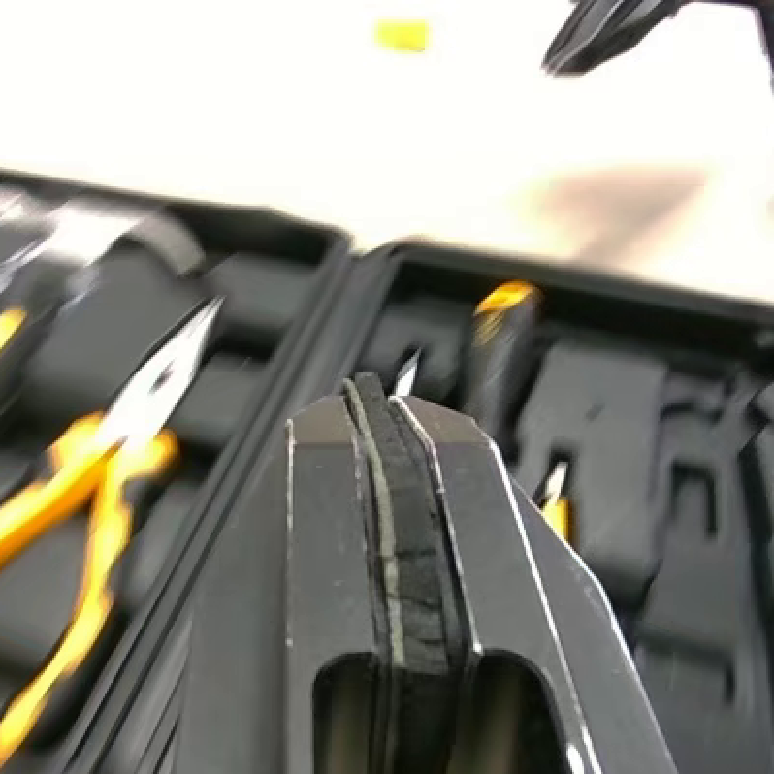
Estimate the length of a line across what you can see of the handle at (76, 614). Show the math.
True size ≈ 9.3 cm
Edge pixels: (20, 745), (153, 439)
Size in pixels = sqrt((153 - 20)^2 + (745 - 439)^2) = 334 px
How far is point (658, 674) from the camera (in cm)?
19.4
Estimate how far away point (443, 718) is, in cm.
6.0
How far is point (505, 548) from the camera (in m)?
0.064
